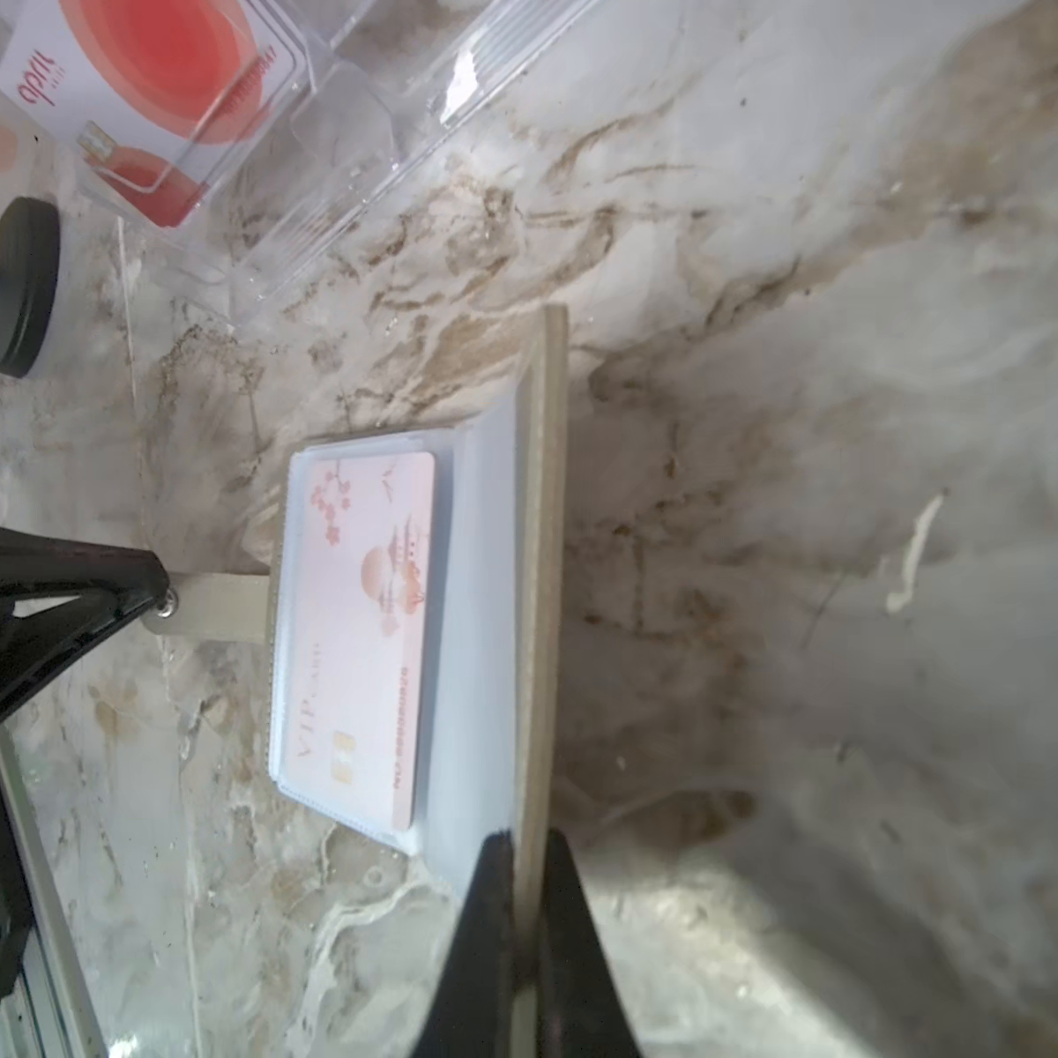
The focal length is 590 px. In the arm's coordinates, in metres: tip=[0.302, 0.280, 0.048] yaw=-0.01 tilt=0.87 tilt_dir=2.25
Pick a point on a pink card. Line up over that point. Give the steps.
Pink card: at (363, 563)
Spot straight below the gripper: (623, 816)
Gap right in the picture ≈ -0.067 m
Gap up in the picture ≈ 0.050 m
Picture right, in the arm's axes = (cos(yaw), sin(yaw)) = (cos(-0.01), sin(-0.01)) = (1.000, -0.010)
Picture up, in the arm's axes = (-sin(yaw), cos(yaw)) = (0.010, 1.000)
Move = gap right × picture right + gap up × picture up = -0.067 × (1.000, -0.010) + 0.050 × (0.010, 1.000) = (-0.067, 0.051) m
New position = tip + move = (0.302, 0.280) + (-0.067, 0.051) = (0.235, 0.331) m
Distance to move = √((-0.067)² + 0.051²) = 0.084 m
Lined up before moving (within 0.02 m)? 0.084 ≥ 0.02, so no
